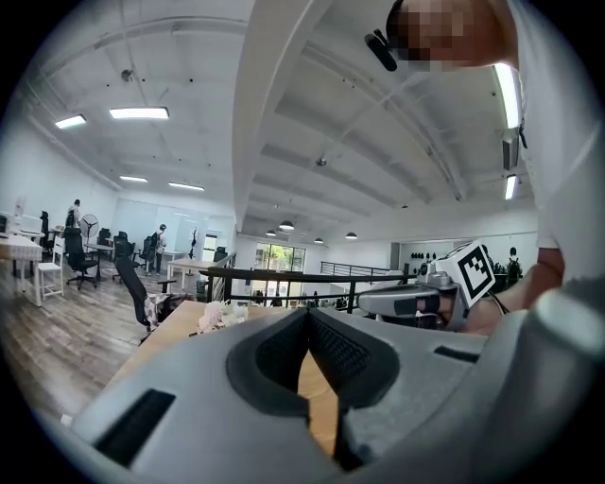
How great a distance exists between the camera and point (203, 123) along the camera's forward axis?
2140 millimetres

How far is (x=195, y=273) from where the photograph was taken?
4.145m

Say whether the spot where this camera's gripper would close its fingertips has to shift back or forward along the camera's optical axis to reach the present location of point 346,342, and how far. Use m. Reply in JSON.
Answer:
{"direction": "back", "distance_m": 0.046}

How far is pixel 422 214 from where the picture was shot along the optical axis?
14.711 ft

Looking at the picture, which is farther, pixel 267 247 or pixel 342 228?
pixel 342 228

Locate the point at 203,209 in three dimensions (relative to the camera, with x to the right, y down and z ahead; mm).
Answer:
(-3770, -1167, 4642)

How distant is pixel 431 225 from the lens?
4210 mm

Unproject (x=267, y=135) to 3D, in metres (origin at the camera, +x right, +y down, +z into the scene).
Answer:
(-0.797, -2.307, 2.670)

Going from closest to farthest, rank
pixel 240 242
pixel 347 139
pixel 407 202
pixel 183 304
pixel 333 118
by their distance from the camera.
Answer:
pixel 183 304 → pixel 333 118 → pixel 347 139 → pixel 407 202 → pixel 240 242

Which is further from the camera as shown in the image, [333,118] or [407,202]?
[407,202]

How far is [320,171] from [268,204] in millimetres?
2852

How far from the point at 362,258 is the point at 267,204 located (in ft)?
15.937

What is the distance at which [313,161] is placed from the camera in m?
3.483

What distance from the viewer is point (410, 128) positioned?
1.641 meters

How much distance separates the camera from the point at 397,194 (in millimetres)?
4444

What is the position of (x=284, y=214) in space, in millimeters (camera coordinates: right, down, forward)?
(-921, -1201, 6376)

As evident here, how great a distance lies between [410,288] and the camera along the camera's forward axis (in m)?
0.173

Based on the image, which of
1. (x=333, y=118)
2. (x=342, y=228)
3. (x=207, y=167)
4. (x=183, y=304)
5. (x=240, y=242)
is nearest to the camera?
(x=183, y=304)

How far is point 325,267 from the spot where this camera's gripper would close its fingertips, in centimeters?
637.8

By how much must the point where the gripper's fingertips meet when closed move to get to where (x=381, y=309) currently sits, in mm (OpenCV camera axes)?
(94, 38, 55)

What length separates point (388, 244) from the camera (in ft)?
19.496

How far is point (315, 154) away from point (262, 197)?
3.176 m

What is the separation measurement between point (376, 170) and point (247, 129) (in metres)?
3.615

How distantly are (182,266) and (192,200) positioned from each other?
3708 mm

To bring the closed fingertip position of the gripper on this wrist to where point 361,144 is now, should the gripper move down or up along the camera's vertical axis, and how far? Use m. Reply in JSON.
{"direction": "up", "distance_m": 2.102}

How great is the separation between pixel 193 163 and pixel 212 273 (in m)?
4.709

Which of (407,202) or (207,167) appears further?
(407,202)
